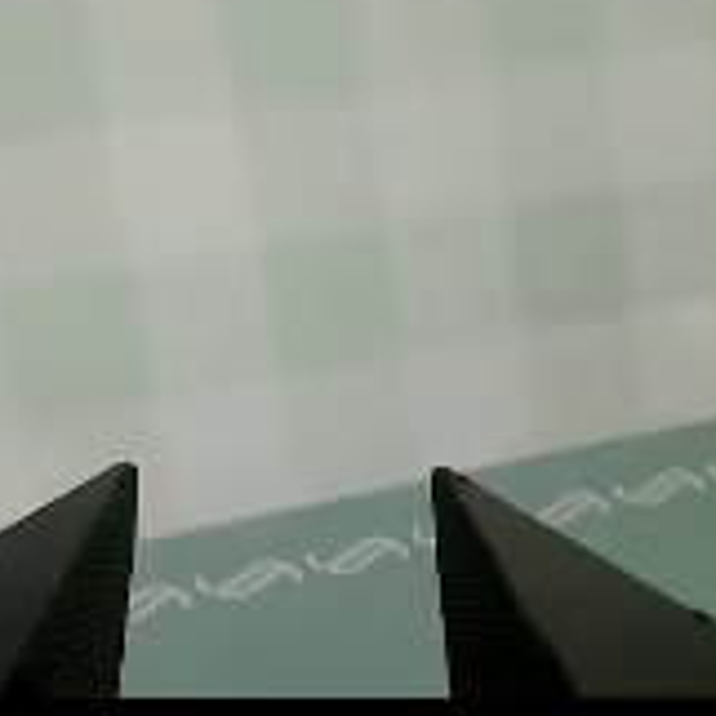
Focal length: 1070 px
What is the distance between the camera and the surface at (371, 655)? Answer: Approximately 0.338 meters
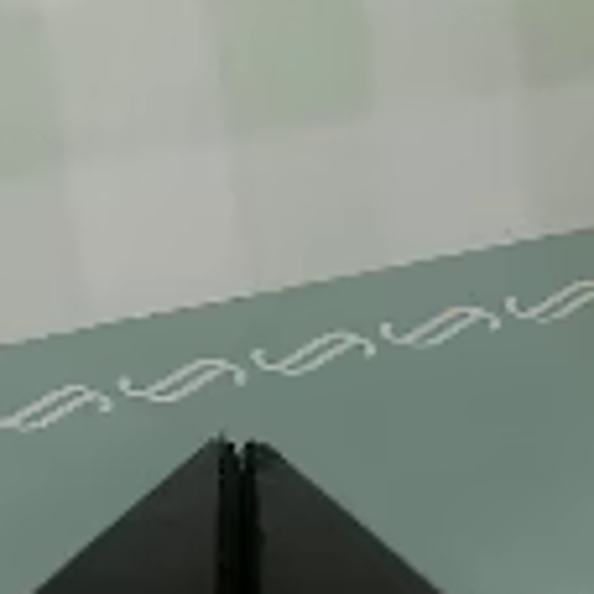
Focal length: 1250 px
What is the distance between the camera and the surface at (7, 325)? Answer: Approximately 0.303 meters
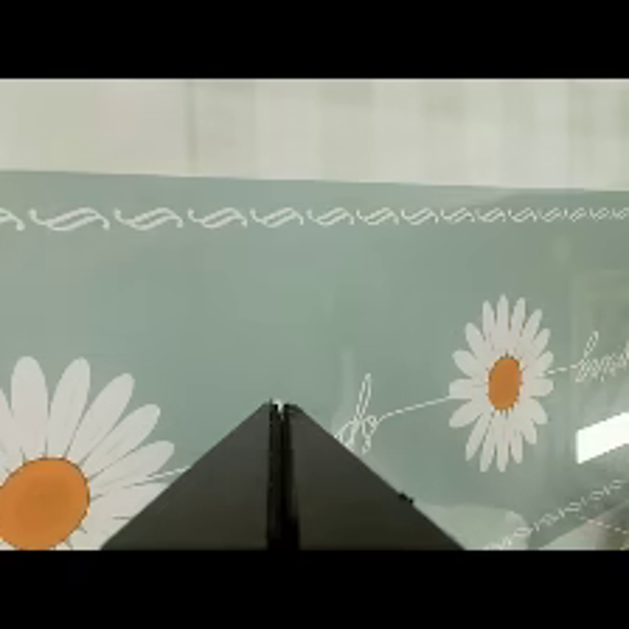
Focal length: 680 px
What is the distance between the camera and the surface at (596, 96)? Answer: Approximately 0.509 meters
